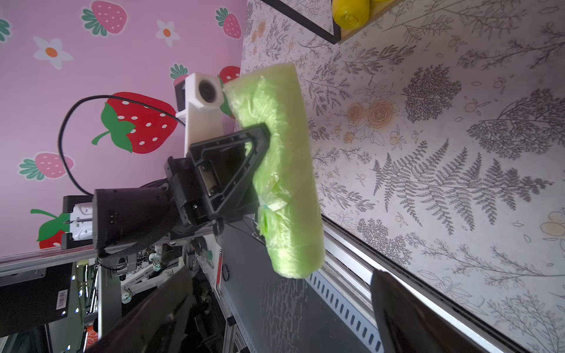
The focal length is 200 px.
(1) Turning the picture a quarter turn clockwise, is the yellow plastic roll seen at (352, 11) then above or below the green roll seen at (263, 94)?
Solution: below
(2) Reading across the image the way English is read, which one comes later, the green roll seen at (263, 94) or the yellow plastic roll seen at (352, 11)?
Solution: the yellow plastic roll
